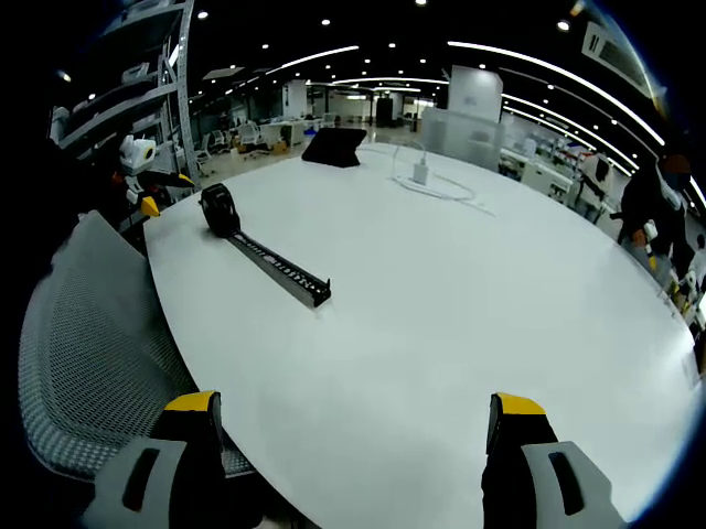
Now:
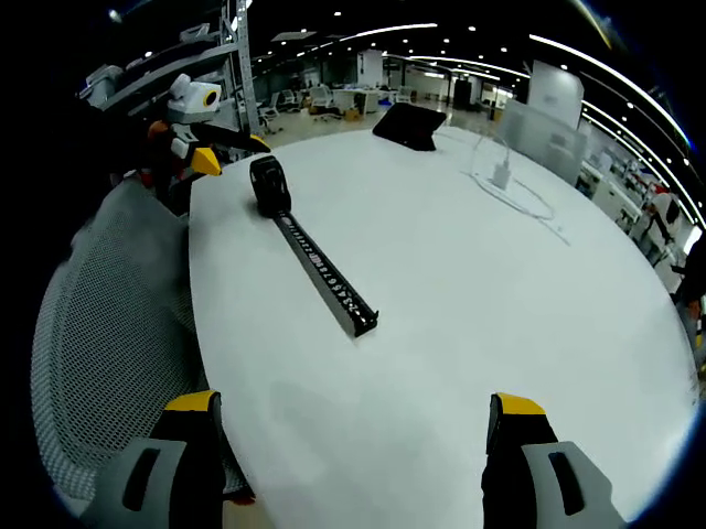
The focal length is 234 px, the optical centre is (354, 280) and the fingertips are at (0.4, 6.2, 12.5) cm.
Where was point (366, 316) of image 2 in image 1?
[319, 287]
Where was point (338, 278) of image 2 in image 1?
[291, 267]
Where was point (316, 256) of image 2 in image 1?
[269, 256]
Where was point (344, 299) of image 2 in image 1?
[300, 280]
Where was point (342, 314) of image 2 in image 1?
[301, 293]
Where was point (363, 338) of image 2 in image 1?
[322, 308]
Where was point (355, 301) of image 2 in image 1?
[309, 279]
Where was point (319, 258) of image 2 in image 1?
[272, 257]
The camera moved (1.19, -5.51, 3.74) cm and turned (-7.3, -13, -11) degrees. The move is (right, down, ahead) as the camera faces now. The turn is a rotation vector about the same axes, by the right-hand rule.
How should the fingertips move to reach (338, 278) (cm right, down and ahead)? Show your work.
In image 1: (291, 267)
Lens distortion: small
Corrected for the turn = (291, 267) rotated by (7.3, 13, 11) degrees = (351, 231)
Shift in y = 231 − 278 = -47 px
Pixels from centre = 231 − 280 = -49 px
Depth = (focal length × move down − pixels from centre × move ahead) / shift = (234 × (-5.51) − (-49) × 3.74) / (-47) = (-1289.34 − (-183.26)) / (-47) = -1106.08 / (-47) = 23.5 cm
Right of the camera = (x − centre x) × depth / focal length = (338 − 354) × 23.5 / 234 = -1.6 cm
Down from the camera = (y − centre y) × depth / focal length = (278 − 280) × 23.5 / 234 = -0.2 cm
Offset = (right, down, depth) − fingertips = (-1.6, -0.2, 23.5) − (0.4, 6.2, 12.5) = (-2.0, -6.4, 11.0) cm
Between the fingers? no
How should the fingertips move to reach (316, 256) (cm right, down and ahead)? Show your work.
In image 1: (269, 256)
Lens distortion: small
Corrected for the turn = (269, 256) rotated by (7.3, 13, 11) degrees = (333, 217)
Shift in y = 217 − 256 = -39 px
Pixels from centre = 217 − 280 = -63 px
Depth = (focal length × move down − pixels from centre × move ahead) / shift = (234 × (-5.51) − (-63) × 3.74) / (-39) = (-1289.34 − (-235.62)) / (-39) = -1053.72 / (-39) = 27.0 cm
Right of the camera = (x − centre x) × depth / focal length = (316 − 354) × 27.0 / 234 = -4.4 cm
Down from the camera = (y − centre y) × depth / focal length = (256 − 280) × 27.0 / 234 = -2.8 cm
Offset = (right, down, depth) − fingertips = (-4.4, -2.8, 27.0) − (0.4, 6.2, 12.5) = (-4.8, -9.0, 14.5) cm
Between the fingers? no
